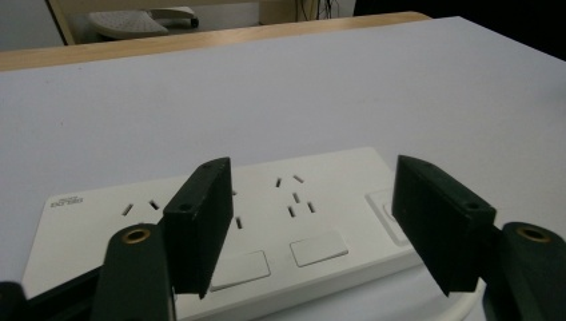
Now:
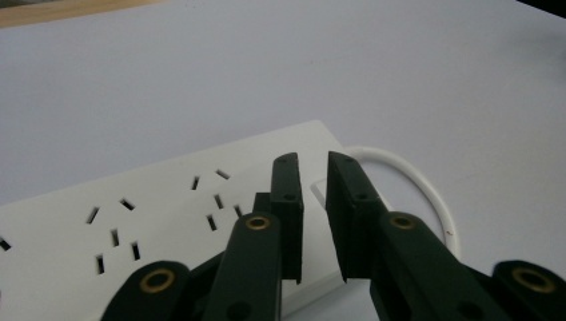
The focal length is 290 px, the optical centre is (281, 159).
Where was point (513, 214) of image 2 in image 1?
hidden
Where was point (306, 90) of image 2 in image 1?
[358, 123]
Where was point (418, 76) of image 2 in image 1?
[456, 120]
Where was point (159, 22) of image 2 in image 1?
[239, 58]
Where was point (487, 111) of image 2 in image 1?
[519, 156]
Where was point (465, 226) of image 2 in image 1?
hidden
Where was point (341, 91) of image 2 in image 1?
[387, 127]
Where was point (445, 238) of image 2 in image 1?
hidden
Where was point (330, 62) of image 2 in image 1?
[379, 102]
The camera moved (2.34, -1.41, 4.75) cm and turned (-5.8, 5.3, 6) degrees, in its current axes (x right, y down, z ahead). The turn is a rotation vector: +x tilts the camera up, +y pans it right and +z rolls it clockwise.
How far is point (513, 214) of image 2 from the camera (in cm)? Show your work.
Match in image 1: hidden, so can't triangulate
Estimated depth ≈ 17.4 cm
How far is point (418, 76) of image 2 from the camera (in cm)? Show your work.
Match in image 1: (456, 120)
Lens distortion: small
Corrected for the turn = (456, 120) rotated by (5.8, -5.3, -6) degrees = (418, 76)
Parallax in x = 418 − 418 = 0 px, too small to triangulate
Estimated depth ≈ 26.9 cm
